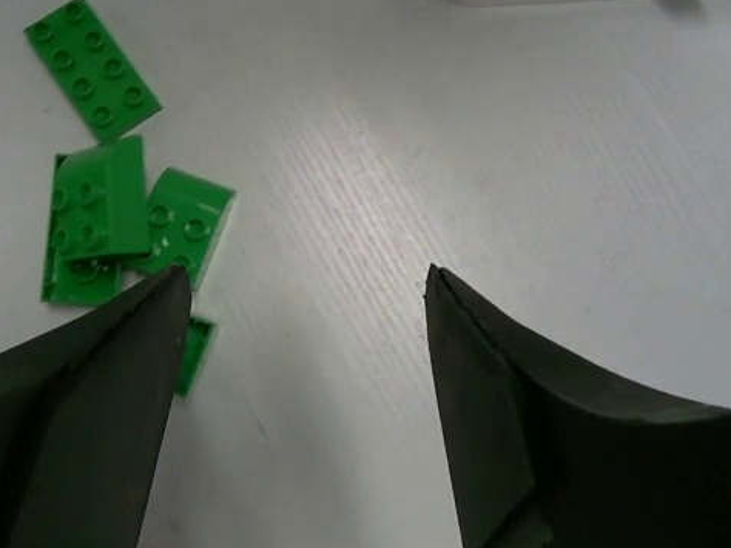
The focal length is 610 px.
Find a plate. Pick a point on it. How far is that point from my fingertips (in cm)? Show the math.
Where the fingertips would meet: pixel (306, 282), depth ~ 14.9 cm
Plate: pixel (93, 67), depth ~ 27.0 cm
Ahead = object depth - fingertip depth = 27.0 - 14.9 = 12.1 cm
Right of the fingertips ~ -10.1 cm
Down from the fingertips ~ -8.3 cm
Distance = sqrt(ahead**2 + right**2 + down**2) = sqrt(12.1**2 + (-10.1)**2 + (-8.3)**2) = 17.8 cm
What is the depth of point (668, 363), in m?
0.278
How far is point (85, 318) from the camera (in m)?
0.107
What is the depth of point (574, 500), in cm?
6.3
